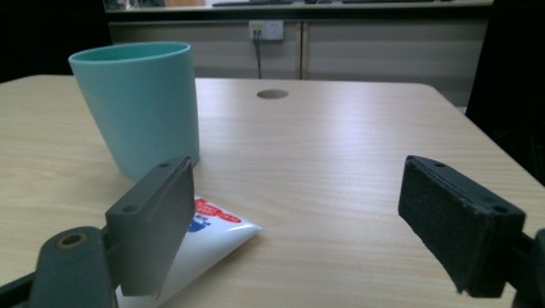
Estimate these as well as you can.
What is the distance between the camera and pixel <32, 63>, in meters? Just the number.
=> 1.070
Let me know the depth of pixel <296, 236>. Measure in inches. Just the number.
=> 7.1
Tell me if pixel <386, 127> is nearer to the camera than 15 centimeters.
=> No
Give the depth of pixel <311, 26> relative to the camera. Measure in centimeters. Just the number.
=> 134.4
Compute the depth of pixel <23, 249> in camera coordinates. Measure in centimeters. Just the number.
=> 17.4
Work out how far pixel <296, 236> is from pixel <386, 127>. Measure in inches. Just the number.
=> 7.8
